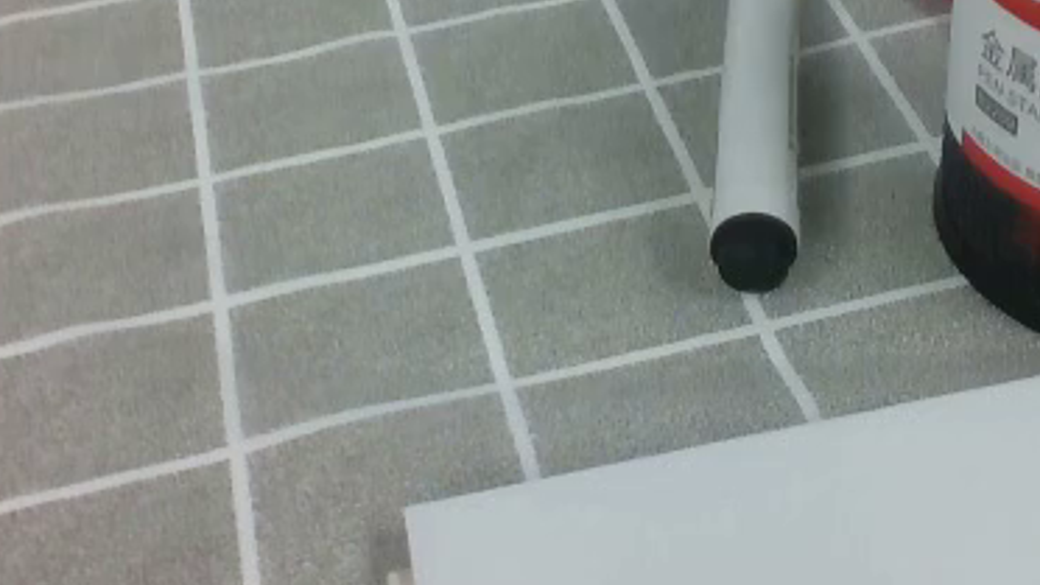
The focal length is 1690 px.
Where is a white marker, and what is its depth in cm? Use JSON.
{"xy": [756, 219], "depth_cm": 30.8}
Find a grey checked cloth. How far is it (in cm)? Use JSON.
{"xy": [202, 121], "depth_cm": 37.1}
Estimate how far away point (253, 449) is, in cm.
29.7
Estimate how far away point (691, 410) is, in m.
0.295
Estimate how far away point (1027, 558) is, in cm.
26.0
